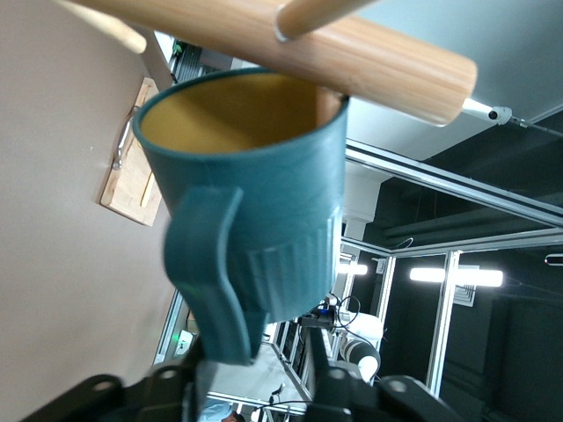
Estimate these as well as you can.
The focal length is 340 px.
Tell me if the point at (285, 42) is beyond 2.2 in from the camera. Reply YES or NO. YES
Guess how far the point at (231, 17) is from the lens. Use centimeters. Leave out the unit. 9.9
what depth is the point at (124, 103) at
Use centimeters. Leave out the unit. 54.5
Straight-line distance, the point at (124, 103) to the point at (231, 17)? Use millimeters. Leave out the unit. 521
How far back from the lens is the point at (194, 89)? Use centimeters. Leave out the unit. 14.5
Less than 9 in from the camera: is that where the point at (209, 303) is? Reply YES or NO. YES
